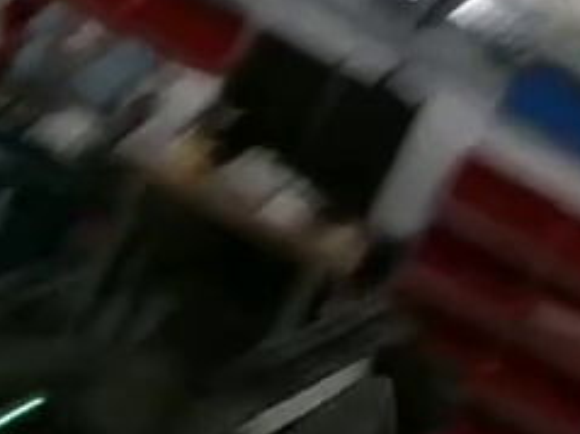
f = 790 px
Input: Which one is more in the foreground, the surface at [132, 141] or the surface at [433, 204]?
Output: The surface at [132, 141].
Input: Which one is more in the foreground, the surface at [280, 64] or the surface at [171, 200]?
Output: The surface at [171, 200].
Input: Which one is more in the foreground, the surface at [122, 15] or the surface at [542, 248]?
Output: The surface at [542, 248].
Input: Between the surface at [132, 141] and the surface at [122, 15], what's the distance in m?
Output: 1.51 m.
